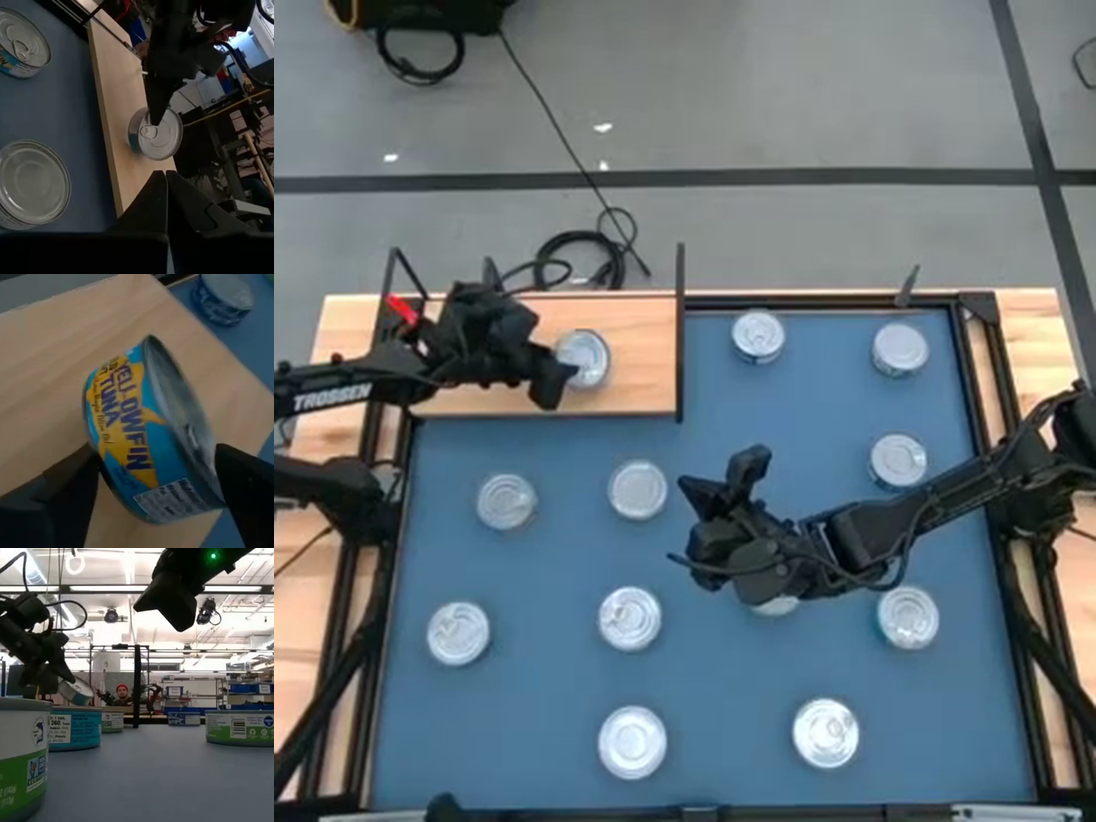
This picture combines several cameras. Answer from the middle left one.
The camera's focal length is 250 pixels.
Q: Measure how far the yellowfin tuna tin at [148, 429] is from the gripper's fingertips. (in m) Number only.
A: 0.032
